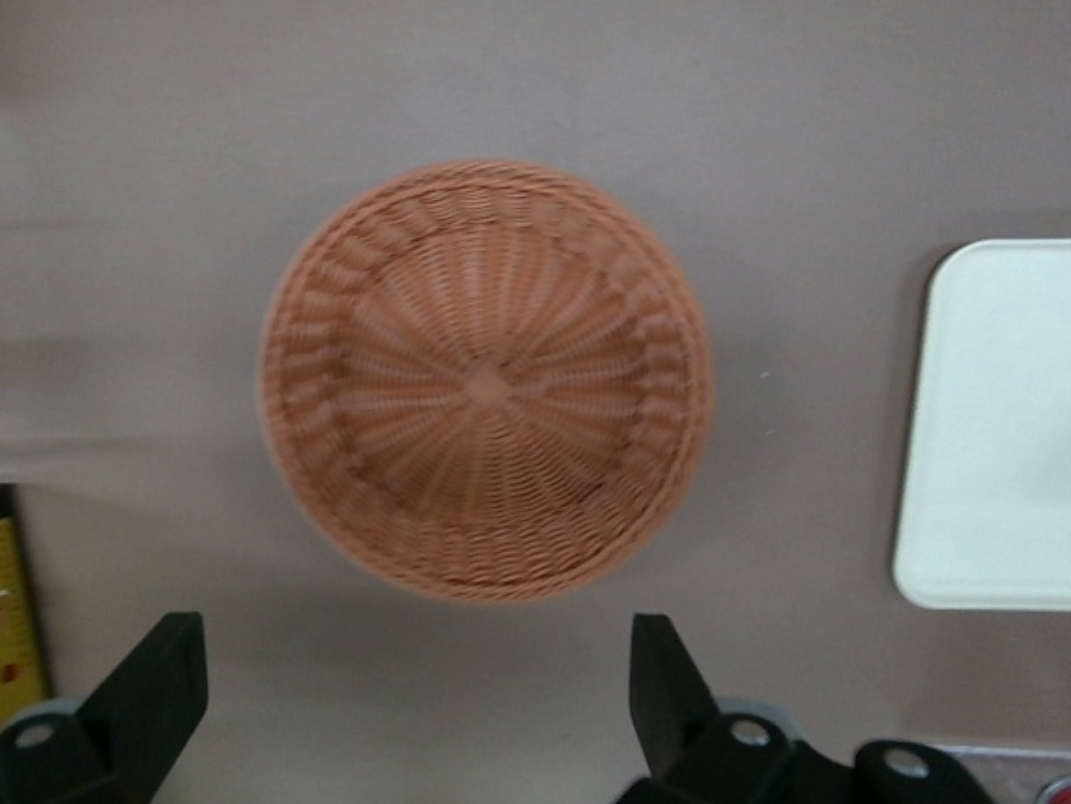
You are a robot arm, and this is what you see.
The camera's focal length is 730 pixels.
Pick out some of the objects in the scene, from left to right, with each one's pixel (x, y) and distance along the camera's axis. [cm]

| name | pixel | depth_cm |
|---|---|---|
| brown wicker basket | [481, 380] | 51.0 |
| white plastic tray | [985, 511] | 51.5 |

